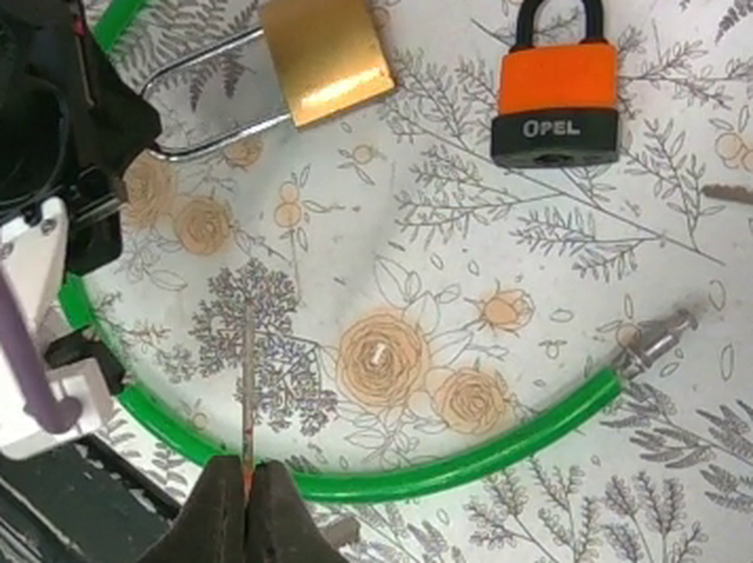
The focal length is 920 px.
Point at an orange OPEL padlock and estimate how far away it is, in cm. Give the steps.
Position in the image: (555, 81)
Edge pixels: (500, 71), (619, 71)
Size in the image = 619 − 500 = 119 px
Actual size ≈ 4.2 cm
Depth = focal length × actual size / size in the image = 920 × 4.2 / 119 = 32.5 cm
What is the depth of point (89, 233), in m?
0.304
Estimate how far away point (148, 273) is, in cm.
43.5
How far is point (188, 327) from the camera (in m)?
0.425
